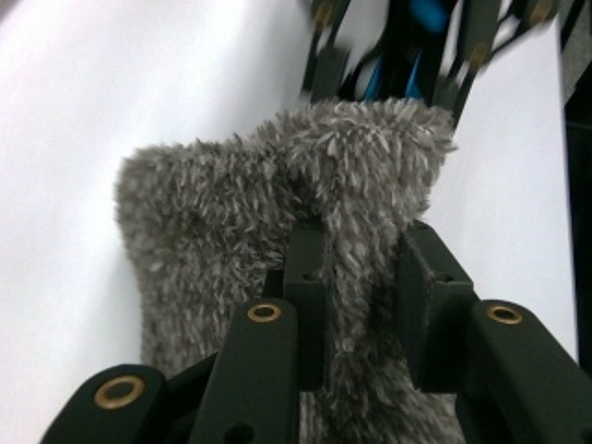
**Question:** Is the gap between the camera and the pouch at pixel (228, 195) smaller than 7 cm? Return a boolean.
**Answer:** False

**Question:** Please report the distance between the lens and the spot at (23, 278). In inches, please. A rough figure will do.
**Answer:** 7 in.

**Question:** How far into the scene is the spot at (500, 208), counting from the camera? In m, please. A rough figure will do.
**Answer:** 0.19 m.

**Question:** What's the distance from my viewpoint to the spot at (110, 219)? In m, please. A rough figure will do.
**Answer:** 0.19 m.

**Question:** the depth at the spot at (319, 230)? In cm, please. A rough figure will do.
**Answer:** 9 cm.

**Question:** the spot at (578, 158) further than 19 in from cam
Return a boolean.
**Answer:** False

